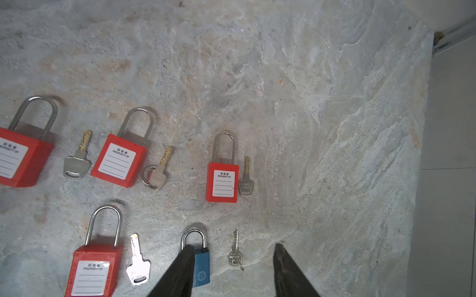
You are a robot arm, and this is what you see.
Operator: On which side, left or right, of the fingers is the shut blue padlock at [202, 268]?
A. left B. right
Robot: A
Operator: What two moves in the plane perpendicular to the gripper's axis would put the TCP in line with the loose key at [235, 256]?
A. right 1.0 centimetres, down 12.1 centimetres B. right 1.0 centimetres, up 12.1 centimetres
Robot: A
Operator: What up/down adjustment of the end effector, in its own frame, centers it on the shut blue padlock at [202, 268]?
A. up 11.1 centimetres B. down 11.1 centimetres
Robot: B
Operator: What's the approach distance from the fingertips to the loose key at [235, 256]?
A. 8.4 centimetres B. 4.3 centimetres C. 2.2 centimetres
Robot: A
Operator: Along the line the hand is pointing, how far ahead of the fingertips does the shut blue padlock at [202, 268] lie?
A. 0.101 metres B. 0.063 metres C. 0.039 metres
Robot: B
